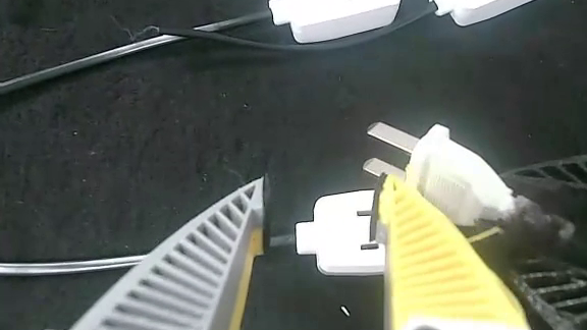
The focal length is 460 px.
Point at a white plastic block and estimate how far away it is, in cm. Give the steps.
Pixel: (336, 235)
Edges: (337, 195), (342, 274)
Span in the image = sqrt((342 - 337)**2 + (274 - 195)**2) = 79 px
Real span ~ 2.8 cm
Depth = focal length * real span / span in the image = 460 * 2.8 / 79 = 16.3 cm
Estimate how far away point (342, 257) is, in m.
0.161
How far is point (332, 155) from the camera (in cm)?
19.2
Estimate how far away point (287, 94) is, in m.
0.201
